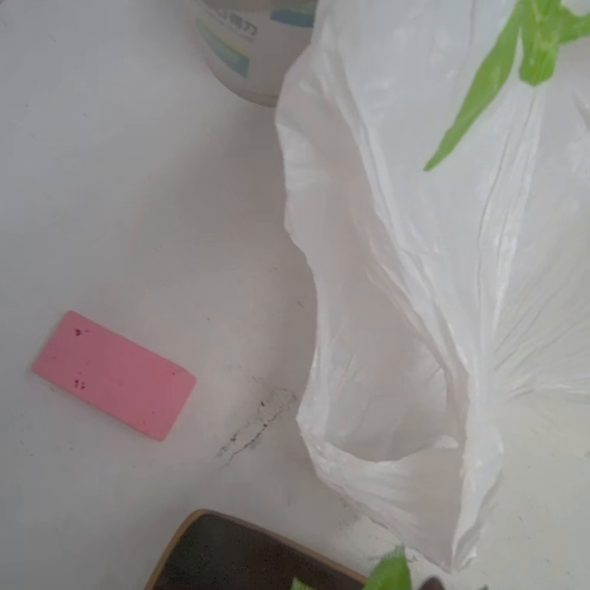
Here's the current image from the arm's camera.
Q1. The pink block seen at column 114, row 374 stays put; if you carried the black tray seen at column 214, row 572 there, would you move it right or left across the image?
A1. Left

Q2. To put the black tray seen at column 214, row 572 at the pink block seen at column 114, row 374, which way in the frame must it move? Answer with up or down.
A2. Up

